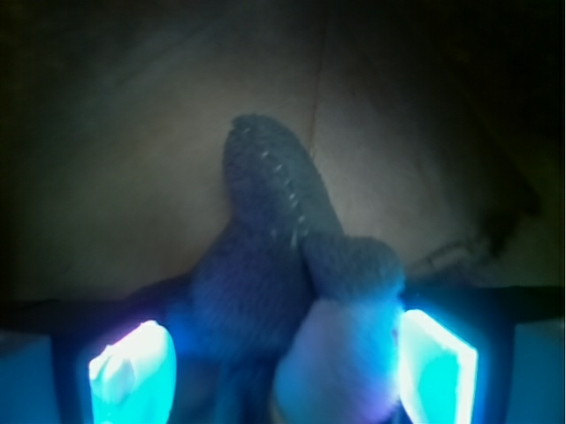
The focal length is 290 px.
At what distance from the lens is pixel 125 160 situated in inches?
3.35

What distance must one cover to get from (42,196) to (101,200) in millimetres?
19

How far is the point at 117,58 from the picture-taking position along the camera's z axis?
0.09 metres

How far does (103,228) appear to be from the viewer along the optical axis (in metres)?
0.08

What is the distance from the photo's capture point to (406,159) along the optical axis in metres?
0.09

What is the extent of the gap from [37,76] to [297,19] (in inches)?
3.30

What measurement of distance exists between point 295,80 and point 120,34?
0.06 m

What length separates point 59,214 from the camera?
84 mm

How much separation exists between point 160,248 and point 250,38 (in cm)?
6.9

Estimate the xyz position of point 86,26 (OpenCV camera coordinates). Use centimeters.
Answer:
(-5.8, -6.1, 8.6)

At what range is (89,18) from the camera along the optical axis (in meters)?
0.09

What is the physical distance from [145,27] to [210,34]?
0.02 meters

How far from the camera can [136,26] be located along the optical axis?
0.283ft

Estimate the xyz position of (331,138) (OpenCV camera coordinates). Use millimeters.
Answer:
(18, -23, 86)

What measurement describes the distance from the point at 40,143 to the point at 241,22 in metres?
0.07

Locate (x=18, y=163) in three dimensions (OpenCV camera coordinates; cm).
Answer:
(-7.8, -1.6, 8.4)

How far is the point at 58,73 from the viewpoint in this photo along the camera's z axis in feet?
0.28

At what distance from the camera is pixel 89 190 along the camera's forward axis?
3.33 inches
